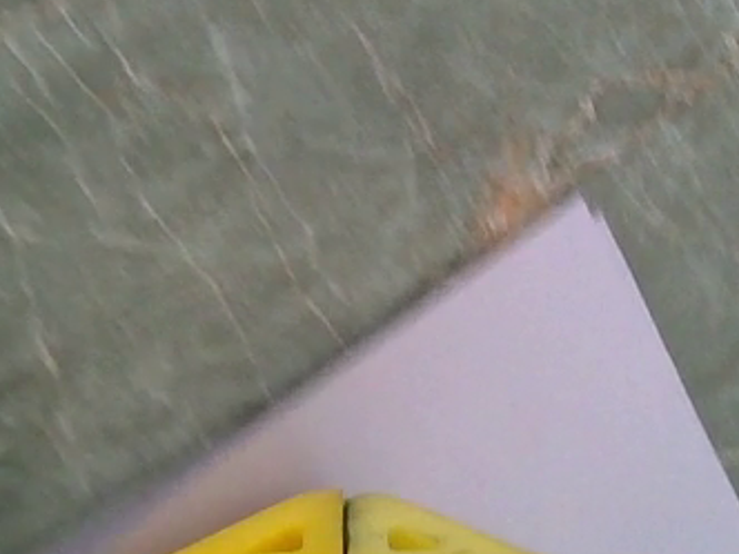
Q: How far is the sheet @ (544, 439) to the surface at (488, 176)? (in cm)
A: roughly 3.5 centimeters
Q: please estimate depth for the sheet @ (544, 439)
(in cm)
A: The depth is 11.5 centimeters.
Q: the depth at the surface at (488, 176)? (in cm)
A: The depth is 12.0 centimeters.
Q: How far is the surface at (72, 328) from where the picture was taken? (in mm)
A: The camera is 90 millimeters from the surface at (72, 328).
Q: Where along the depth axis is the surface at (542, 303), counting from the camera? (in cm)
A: Looks like 11.9 centimeters.
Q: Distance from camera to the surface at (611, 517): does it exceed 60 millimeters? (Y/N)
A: Y
